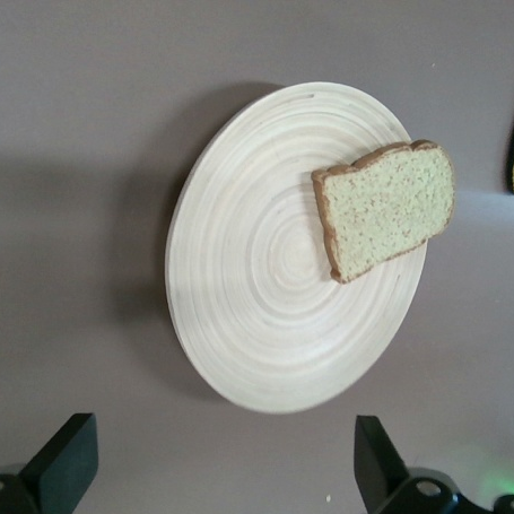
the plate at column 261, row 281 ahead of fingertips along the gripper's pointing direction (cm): 25.2
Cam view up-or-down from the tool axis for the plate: up
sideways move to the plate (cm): 1.8 to the right
